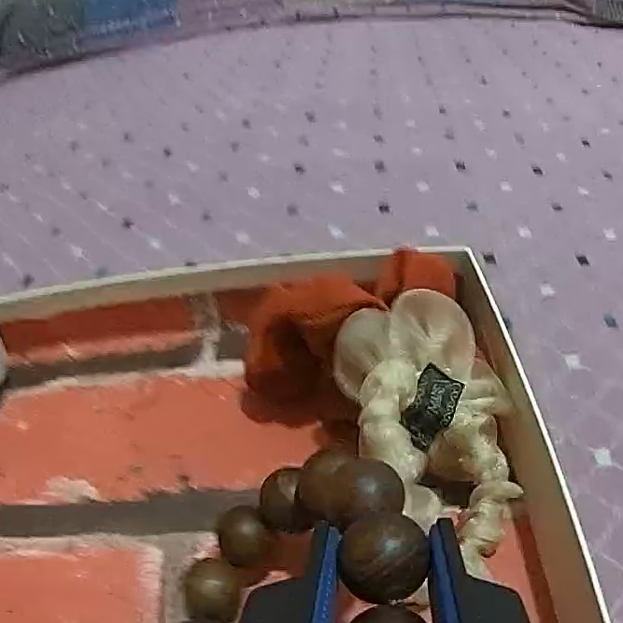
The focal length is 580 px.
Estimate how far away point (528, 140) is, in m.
0.398
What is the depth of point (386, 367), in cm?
17.7
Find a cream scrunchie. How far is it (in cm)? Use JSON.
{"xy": [384, 348], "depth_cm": 18.0}
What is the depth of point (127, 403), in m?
0.232
